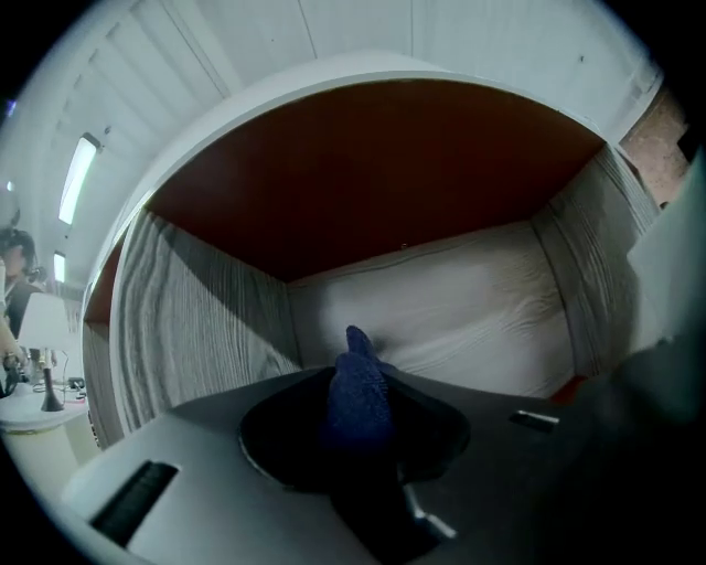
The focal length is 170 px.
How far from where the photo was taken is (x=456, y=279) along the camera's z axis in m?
0.144

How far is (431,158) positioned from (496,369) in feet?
0.583

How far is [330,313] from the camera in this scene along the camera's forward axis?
0.494 feet

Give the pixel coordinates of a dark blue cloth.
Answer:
(357, 388)

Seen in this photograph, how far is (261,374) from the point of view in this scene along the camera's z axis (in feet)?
0.294

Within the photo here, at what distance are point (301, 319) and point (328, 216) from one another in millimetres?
103

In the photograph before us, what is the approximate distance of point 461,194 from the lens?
8.9 cm

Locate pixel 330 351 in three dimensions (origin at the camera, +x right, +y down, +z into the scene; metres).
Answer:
(-0.021, 0.062, 0.142)

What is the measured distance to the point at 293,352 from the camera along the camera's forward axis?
0.445 ft

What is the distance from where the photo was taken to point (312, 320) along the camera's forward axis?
0.151 meters

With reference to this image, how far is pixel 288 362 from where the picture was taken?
0.123m

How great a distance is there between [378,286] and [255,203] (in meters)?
0.117

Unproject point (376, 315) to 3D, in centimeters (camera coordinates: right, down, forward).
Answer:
(2.0, 2.9, 14.6)

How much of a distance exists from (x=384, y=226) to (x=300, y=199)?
0.197ft

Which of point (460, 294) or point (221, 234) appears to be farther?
point (460, 294)

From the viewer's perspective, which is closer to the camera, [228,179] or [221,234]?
[228,179]

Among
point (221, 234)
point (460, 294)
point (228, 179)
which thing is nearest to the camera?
point (228, 179)

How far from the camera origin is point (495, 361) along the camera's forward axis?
119 millimetres
